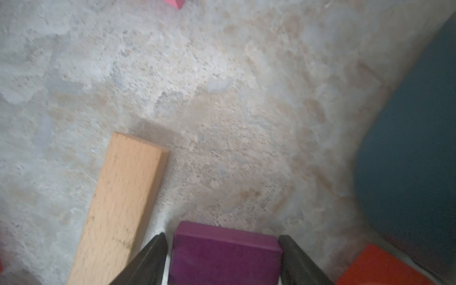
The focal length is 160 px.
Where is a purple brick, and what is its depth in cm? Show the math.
Position in the image: (217, 255)
Edge pixels: (171, 252), (280, 265)
Size in the image = √((280 - 171)² + (265 - 252)²) = 110 px
Physical size ≈ 5.7 cm
Depth = focal length · physical size / size in the image = 160 · 5.7 / 110 = 8.3 cm
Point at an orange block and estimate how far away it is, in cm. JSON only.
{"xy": [377, 268], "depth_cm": 8.5}
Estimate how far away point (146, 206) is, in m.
0.087
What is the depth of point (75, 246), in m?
0.101
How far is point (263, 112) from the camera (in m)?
0.097
